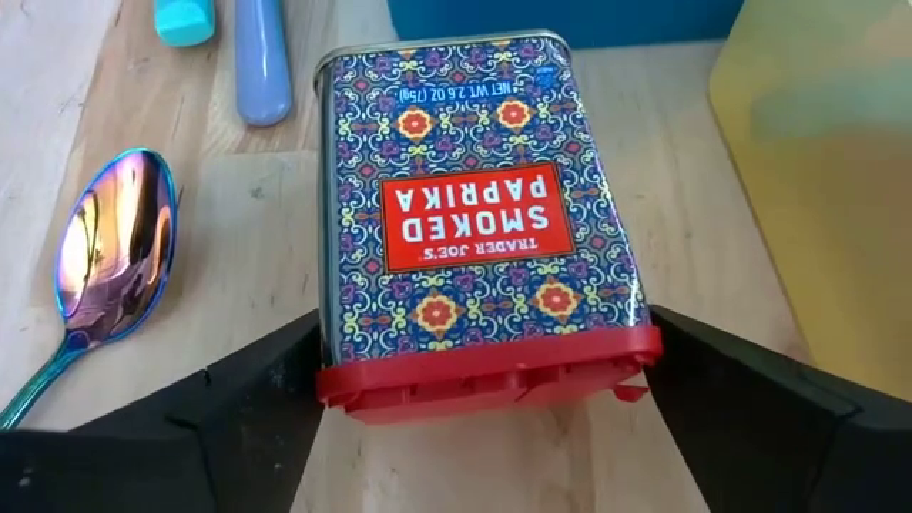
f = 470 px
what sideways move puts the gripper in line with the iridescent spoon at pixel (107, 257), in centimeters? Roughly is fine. left 10 centimeters
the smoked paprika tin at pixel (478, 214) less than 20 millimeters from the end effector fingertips nope
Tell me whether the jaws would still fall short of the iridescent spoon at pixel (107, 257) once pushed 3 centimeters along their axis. nope
